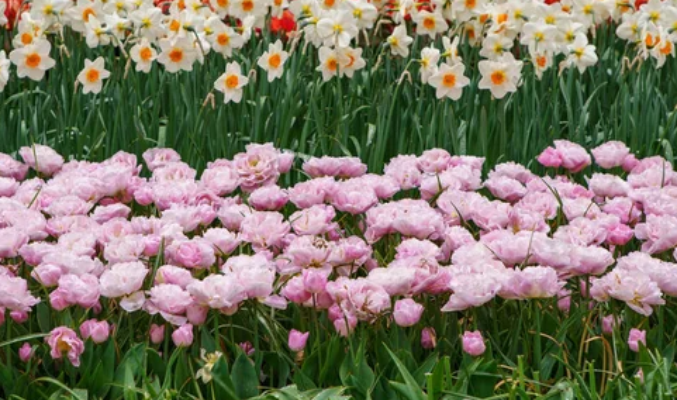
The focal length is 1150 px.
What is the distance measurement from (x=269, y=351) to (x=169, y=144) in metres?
1.47

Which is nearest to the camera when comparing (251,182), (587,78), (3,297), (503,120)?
(3,297)

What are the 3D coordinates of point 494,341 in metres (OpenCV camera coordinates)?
(0.31, 0.28, 2.27)

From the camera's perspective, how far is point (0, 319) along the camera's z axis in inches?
87.4

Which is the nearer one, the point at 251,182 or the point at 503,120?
the point at 251,182

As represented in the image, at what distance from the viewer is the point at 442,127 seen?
355 centimetres

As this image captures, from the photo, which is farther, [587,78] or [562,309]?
[587,78]

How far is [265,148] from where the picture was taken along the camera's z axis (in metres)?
2.91

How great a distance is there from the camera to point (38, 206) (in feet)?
8.79

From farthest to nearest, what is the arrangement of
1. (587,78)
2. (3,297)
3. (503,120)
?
1. (587,78)
2. (503,120)
3. (3,297)

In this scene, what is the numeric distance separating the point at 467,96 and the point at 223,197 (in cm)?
124

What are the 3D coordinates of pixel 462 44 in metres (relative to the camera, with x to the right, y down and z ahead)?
(0.49, -0.61, 4.51)

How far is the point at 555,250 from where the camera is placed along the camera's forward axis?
221 cm

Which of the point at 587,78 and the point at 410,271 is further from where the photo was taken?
the point at 587,78

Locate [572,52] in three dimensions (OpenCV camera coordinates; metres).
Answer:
(0.80, -0.51, 3.95)

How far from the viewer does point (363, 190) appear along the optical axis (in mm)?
2611

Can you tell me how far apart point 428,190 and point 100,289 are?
0.92m

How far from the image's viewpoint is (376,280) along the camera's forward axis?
7.11 ft

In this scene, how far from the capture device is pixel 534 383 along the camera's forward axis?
7.00 ft

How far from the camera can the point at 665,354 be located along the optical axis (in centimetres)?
222

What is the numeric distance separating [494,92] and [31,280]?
1.74 m

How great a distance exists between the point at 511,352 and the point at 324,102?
179 centimetres

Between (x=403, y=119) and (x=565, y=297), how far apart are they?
4.56 ft
